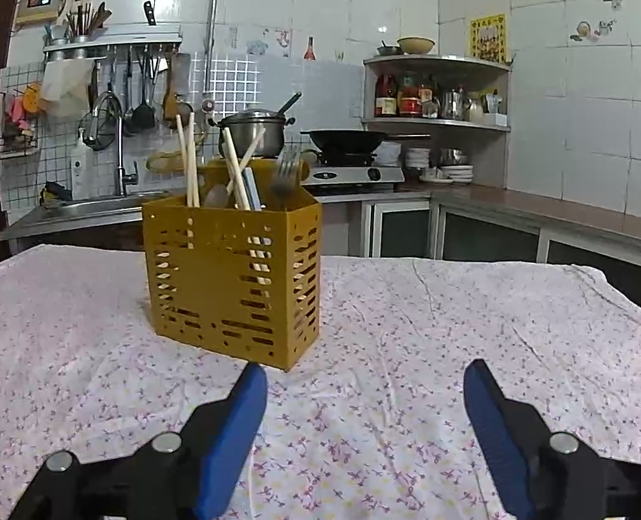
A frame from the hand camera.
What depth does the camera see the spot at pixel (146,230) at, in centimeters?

approximately 33.8 cm

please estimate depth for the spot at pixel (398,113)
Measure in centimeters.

approximately 187.1 cm

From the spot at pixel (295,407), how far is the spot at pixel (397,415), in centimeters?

approximately 7.2 cm

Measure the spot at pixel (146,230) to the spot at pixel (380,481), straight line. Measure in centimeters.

approximately 28.5 cm

